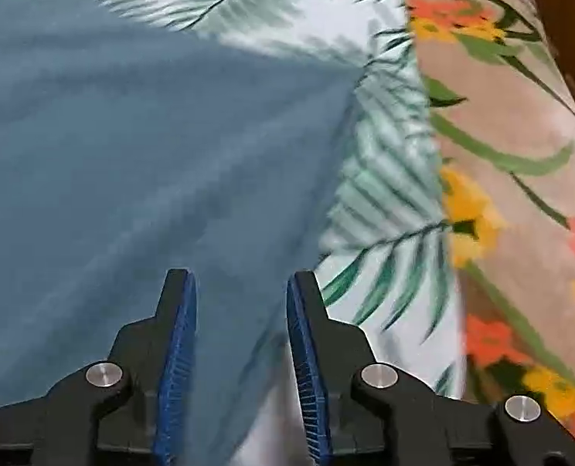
With point (6, 360) as zero, what's the depth of point (293, 111)? Roughly is fine.
Answer:
8 cm
Compute the depth of the teal pants at pixel (59, 164) in camera coordinates. Roughly is fine.
Answer:
17 cm
Is distance camera to point (82, 154) smaller than 8 cm? Return a boolean.
Answer:
False
I'd like the distance from the camera to point (44, 412). Roughly is fine.
Answer:
7 cm
Using depth, how far is point (299, 223) from the teal pants at pixel (59, 164)? Roughly is fine.
Answer:
9 cm
Tell me how far into the scene point (45, 14) sits, measured from the camera. Roughly is fine.
Answer:
23 cm
